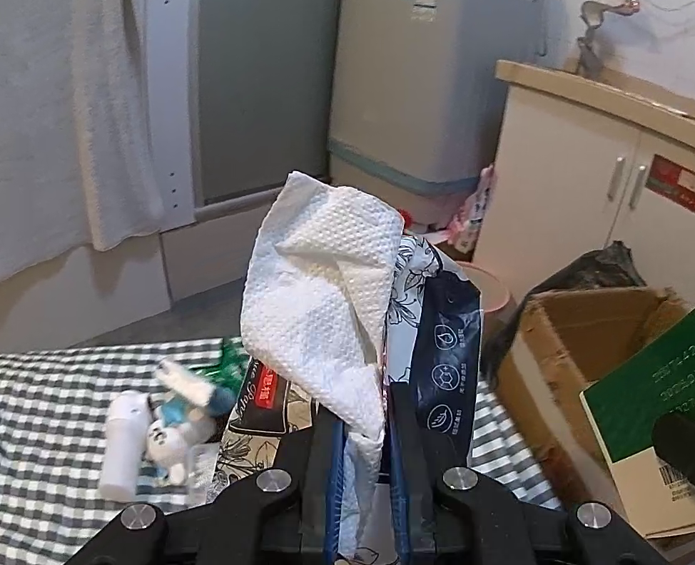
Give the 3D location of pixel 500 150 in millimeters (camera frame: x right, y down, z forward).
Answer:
(384, -333, 1030)

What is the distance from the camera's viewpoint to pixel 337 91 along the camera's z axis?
1.274 meters

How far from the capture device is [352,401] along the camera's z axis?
105 millimetres

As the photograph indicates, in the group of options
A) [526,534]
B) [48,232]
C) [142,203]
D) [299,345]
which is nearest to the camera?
[526,534]

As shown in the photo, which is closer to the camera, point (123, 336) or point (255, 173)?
point (123, 336)

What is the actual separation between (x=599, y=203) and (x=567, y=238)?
0.409 feet

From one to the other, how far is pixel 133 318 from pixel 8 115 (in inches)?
28.29

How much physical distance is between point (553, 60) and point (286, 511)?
149.1 centimetres

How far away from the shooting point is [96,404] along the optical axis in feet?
1.227

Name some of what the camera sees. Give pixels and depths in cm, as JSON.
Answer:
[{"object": "tabletop", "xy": [22, 479], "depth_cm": 28.5}, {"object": "tissue pack", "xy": [434, 344], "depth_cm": 14.5}, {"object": "washing machine", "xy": [434, 65], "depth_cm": 96.5}, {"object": "white bottle", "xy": [121, 444], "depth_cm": 31.1}]

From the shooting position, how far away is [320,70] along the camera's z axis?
1.271 meters

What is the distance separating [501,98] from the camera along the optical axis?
1075 millimetres

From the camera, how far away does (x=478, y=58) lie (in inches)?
38.04

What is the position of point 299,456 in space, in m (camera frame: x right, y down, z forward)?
(-0.011, 0.038, 0.091)

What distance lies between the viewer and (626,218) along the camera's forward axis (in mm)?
819

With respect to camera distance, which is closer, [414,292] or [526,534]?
[526,534]

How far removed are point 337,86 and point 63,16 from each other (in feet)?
2.751

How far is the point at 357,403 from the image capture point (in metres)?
0.105
